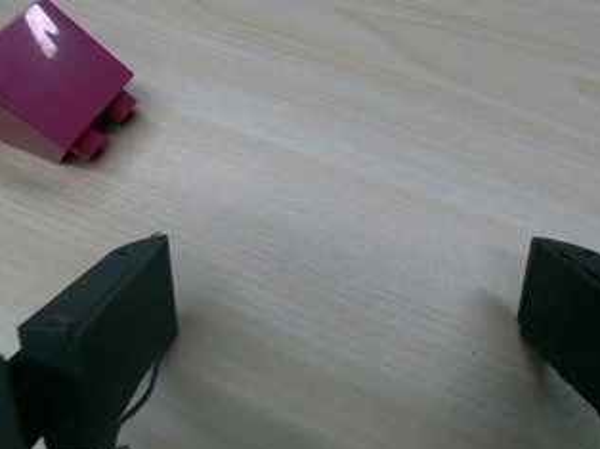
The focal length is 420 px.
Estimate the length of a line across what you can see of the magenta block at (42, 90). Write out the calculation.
Real size ~ 4.0 cm
Edge pixels: (1, 138), (89, 37)
Size in the image = sqrt((89 - 1)**2 + (138 - 37)**2) = 134 px
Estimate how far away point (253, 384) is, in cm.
9.6
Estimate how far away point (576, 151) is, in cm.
12.9
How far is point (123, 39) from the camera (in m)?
0.151
